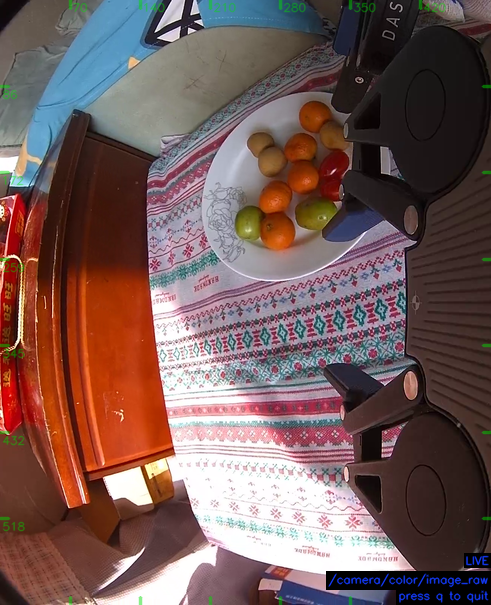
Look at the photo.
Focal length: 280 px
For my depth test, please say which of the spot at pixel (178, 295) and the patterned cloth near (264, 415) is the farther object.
spot at pixel (178, 295)
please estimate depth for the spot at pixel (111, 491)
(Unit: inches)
13.4
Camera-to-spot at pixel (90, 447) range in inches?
9.5
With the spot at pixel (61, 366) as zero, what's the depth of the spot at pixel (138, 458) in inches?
2.7
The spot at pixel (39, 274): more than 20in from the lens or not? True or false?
False
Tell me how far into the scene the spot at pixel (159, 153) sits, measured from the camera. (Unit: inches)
16.0
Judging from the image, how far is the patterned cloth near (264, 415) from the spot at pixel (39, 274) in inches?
10.6
